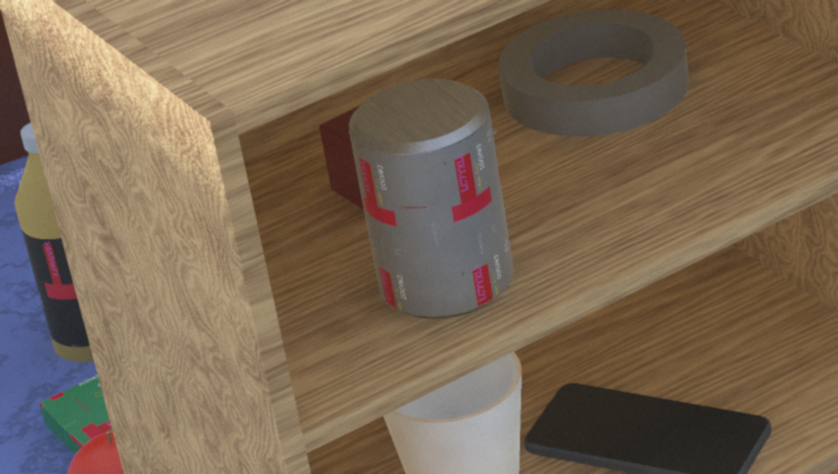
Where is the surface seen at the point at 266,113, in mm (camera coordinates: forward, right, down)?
(1193, -72, -58)

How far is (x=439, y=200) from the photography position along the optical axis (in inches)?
51.50

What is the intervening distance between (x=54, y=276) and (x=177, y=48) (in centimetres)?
81.7

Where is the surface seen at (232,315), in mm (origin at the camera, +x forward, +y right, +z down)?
(1262, -93, 39)

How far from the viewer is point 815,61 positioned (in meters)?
1.525

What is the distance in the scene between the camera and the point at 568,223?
4.635ft

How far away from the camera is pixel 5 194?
2.331m

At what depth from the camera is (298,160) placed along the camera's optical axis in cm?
151.6

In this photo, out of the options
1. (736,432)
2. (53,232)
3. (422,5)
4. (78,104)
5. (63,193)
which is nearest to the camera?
(422,5)

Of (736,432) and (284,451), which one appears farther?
(736,432)

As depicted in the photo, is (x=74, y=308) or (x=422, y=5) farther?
(x=74, y=308)

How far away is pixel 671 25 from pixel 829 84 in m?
0.105

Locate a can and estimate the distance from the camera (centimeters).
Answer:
[432, 197], 130.7 centimeters

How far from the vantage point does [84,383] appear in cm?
201.2

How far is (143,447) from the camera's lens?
1.506 metres

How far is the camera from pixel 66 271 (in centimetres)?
202.9

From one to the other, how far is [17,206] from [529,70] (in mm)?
638

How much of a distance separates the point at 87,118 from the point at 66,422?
2.202 feet
